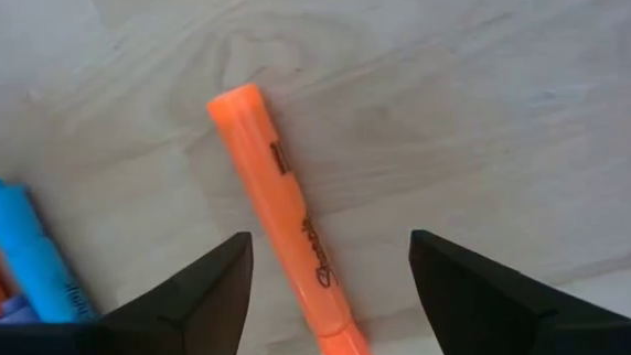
Prompt: Are you pointing at the orange marker at (238, 110) closely enough that the miss is under 2.1 centimetres? Answer yes or no.
Response: no

Prompt: quick check: the blue marker at (6, 215) left or right of the tool tip
Response: left

Prompt: find the forward offset of the blue marker at (6, 215) from the fingertips along the tool axis
Response: 3.2 centimetres

Prompt: Please estimate how far the orange marker at (238, 110) lies ahead of the gripper tips along its pointing axis.
Response: 1.8 centimetres

